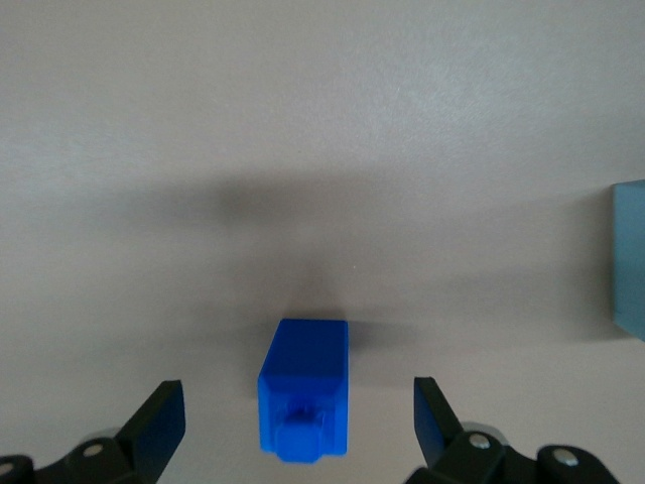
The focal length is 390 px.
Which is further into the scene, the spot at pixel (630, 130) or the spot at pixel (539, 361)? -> spot at pixel (539, 361)
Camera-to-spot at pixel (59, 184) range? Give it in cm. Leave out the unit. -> 24.3
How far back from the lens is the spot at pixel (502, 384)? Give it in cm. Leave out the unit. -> 25.9
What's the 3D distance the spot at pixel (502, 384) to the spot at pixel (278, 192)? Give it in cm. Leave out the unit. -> 19.5
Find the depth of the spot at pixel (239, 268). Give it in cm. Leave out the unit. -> 25.0
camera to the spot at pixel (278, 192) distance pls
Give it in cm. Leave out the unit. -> 23.7
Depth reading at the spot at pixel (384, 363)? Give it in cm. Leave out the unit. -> 26.0
